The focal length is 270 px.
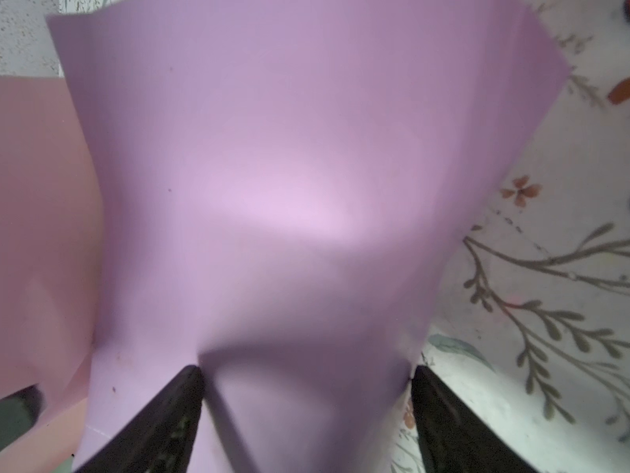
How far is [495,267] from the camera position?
4.17 inches

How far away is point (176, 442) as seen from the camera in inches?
3.10

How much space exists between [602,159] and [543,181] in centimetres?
1.6

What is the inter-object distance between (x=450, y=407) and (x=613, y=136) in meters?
0.096

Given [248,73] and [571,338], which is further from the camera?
[571,338]

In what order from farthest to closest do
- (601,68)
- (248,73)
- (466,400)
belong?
(466,400), (601,68), (248,73)

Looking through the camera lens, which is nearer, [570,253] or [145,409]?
[145,409]

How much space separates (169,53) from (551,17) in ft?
0.417

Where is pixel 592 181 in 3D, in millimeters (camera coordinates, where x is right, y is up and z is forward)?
(92, 17, 90)

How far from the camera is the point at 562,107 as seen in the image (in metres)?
0.093

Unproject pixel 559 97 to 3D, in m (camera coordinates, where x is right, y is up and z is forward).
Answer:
(0.085, 0.046, 0.093)

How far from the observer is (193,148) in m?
0.072

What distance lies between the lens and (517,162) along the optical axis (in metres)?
0.100

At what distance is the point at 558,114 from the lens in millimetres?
94

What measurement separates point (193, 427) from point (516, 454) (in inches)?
3.54

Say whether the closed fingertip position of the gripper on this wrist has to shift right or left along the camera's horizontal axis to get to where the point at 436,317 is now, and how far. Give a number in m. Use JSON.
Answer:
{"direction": "right", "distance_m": 0.057}

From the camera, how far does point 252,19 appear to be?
0.061 metres

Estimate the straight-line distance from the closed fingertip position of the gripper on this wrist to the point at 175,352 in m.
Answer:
0.052

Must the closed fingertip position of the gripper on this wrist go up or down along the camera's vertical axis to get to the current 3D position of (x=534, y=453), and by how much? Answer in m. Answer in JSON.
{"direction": "down", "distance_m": 0.027}

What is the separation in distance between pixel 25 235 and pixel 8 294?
0.78 inches

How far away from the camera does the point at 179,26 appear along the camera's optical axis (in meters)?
0.067

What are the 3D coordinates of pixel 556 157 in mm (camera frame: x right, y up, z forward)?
(85, 26, 94)

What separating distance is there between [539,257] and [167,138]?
0.131m

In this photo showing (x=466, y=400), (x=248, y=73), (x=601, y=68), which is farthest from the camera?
(x=466, y=400)

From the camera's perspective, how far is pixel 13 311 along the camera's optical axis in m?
0.092

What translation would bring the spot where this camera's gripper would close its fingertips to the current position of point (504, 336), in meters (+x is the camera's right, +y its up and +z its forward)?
(0.077, 0.012, 0.010)
